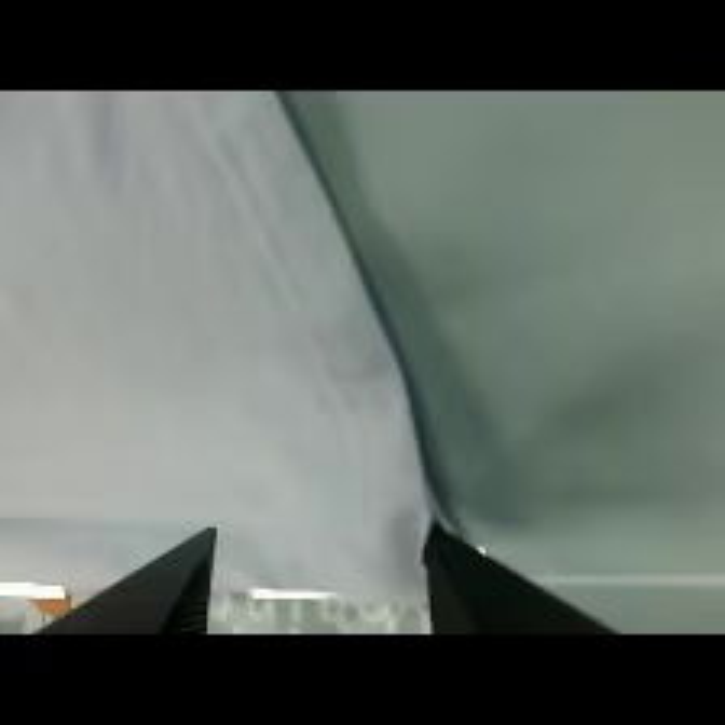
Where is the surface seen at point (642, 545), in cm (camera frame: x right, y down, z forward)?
(6.2, 2.7, 14.1)

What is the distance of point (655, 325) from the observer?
0.122 metres

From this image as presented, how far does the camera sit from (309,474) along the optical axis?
0.190 metres

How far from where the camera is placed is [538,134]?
120 mm

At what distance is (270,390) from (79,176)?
7.3 cm

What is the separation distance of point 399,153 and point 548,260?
33mm

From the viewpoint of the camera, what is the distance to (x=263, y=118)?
14.9cm

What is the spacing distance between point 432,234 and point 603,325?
35 millimetres

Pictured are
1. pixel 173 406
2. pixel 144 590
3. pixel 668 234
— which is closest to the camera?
pixel 668 234

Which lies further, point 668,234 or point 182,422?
point 182,422

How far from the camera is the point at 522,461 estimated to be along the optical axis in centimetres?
15.0

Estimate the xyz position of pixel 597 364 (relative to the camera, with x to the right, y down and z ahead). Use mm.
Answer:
(50, -7, 131)

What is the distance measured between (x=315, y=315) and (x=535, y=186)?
0.188 ft

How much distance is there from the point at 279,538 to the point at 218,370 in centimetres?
5.2

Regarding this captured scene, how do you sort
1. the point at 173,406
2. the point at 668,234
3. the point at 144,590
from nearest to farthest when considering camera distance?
the point at 668,234
the point at 144,590
the point at 173,406

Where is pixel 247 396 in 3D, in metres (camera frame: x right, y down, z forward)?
(-0.017, -0.002, 0.190)

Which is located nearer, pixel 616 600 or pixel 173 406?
pixel 616 600

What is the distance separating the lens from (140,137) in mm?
171

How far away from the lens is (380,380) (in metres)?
0.163

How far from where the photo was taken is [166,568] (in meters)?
0.164

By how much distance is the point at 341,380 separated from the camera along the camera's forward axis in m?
0.169

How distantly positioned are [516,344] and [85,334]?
0.430 feet

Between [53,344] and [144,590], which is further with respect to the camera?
[53,344]
